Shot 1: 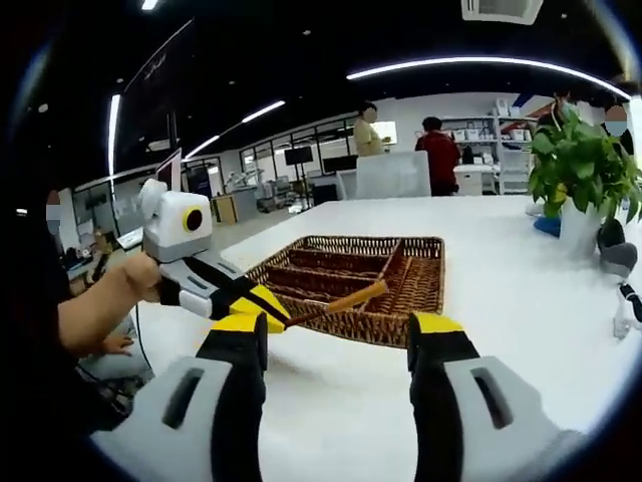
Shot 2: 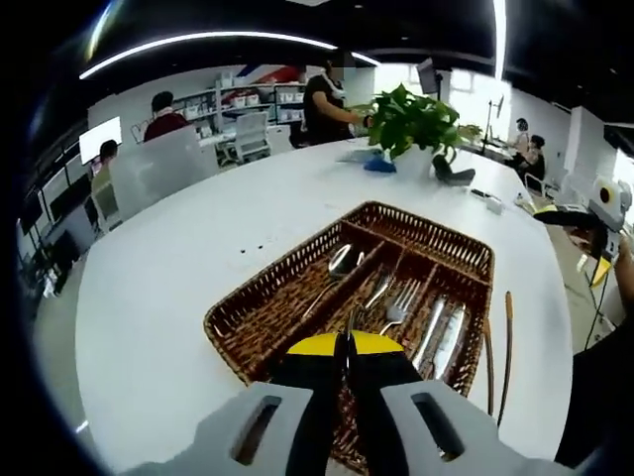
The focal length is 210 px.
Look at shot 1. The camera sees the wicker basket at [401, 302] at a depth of 31.1 cm.
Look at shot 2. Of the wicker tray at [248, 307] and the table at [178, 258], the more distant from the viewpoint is the table.
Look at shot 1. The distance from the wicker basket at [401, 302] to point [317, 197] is 405.1 cm.
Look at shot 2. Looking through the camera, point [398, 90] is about 52.7 cm away.
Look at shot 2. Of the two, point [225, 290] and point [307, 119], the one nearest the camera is point [225, 290].
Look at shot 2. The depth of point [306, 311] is 23.6 cm.
